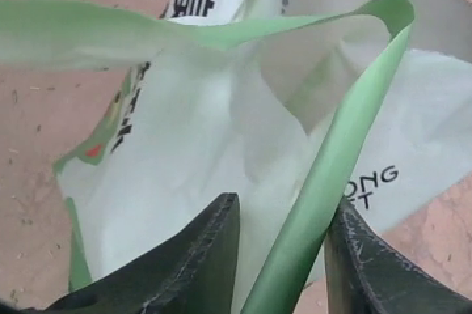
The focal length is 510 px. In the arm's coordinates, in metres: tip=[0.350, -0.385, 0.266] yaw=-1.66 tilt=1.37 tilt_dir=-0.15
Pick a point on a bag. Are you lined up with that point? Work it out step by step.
Bag: pixel (202, 106)
Where the gripper would land if lowered straight down: (281, 203)
Offset right in the image ≈ -0.024 m
Offset up in the image ≈ 0.038 m
Image right, in the arm's axes = (cos(yaw), sin(yaw)) = (cos(-1.66), sin(-1.66)) = (-0.089, -0.996)
Image up, in the arm's axes = (-sin(yaw), cos(yaw)) = (0.996, -0.089)
Move = offset right * image right + offset up * image up = -0.024 * (-0.089, -0.996) + 0.038 * (0.996, -0.089) = (0.040, 0.021) m
New position = tip + move = (0.350, -0.385) + (0.040, 0.021) = (0.390, -0.364) m
Length of the move = sqrt(0.040^2 + 0.021^2) = 0.045 m
Lined up (within 0.02 m)? 0.045 >= 0.02, so no
